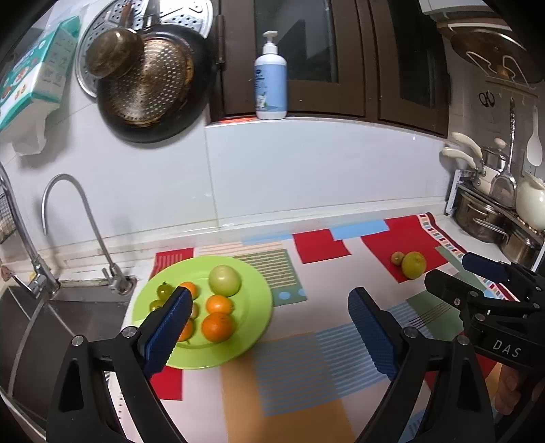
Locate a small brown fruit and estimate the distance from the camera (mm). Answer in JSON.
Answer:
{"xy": [397, 258], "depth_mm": 351}

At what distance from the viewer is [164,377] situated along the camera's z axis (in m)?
0.193

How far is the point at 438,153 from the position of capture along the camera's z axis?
17.39 inches

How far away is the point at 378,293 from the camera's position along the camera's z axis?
0.305 m

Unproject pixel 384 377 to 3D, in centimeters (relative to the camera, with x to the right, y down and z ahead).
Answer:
(14.0, 17.9, 18.3)

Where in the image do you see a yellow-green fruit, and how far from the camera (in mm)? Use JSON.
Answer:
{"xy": [413, 265], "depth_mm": 304}

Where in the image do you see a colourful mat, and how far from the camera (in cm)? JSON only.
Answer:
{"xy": [290, 358], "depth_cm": 22.7}

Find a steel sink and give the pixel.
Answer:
(51,317)

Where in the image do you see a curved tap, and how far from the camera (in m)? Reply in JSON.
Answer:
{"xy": [93, 223], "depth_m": 0.267}

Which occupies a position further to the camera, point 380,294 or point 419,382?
point 380,294

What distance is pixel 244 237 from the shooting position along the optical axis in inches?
17.22

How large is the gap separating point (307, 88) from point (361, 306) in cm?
45.8

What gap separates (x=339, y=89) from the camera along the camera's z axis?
0.389m

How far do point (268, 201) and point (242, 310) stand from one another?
0.227 metres

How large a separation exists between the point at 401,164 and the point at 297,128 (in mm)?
297

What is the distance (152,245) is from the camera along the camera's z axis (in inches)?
15.89

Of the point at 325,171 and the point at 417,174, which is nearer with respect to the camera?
the point at 325,171

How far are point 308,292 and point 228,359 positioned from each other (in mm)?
167

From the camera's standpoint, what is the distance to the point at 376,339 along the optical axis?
0.242 feet

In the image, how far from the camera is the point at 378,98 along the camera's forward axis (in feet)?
1.345

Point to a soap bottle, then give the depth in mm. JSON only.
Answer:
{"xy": [271, 89], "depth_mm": 319}

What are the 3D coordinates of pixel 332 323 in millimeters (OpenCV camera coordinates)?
(89, 131, 269)

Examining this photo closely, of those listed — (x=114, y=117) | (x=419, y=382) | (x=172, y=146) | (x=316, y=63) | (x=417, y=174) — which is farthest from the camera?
(x=417, y=174)
